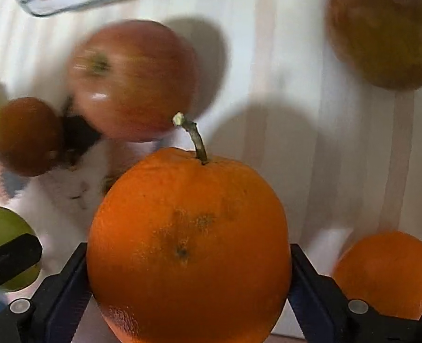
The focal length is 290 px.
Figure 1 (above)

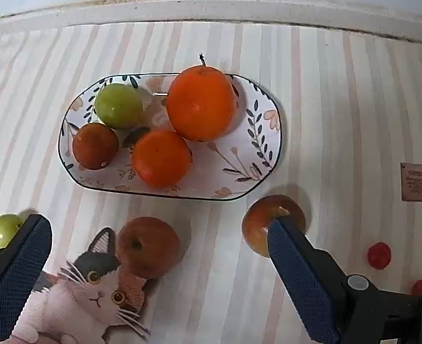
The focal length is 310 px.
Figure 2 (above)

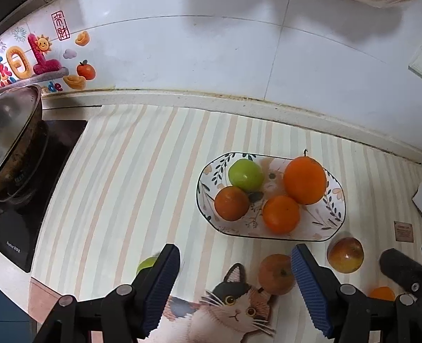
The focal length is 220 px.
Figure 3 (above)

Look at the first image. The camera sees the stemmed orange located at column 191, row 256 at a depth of 0.07m.
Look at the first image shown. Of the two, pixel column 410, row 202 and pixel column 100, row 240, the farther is pixel column 410, row 202.
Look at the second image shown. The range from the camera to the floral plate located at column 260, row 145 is 0.35m.
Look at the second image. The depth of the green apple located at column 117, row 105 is 0.34m.
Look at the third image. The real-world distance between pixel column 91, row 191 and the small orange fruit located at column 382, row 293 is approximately 0.59m.
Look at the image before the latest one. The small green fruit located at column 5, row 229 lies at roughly 0.31m from the camera.
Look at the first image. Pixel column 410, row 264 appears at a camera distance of 0.10m.
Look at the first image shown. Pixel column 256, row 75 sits 0.15m from the camera.
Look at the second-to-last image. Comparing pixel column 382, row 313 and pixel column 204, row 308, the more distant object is pixel column 204, row 308.
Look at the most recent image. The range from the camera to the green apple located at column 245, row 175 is 0.34m.
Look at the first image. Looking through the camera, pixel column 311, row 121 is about 0.14m away.
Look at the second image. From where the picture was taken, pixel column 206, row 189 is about 0.34m away.
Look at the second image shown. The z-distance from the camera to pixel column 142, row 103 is 0.35m.
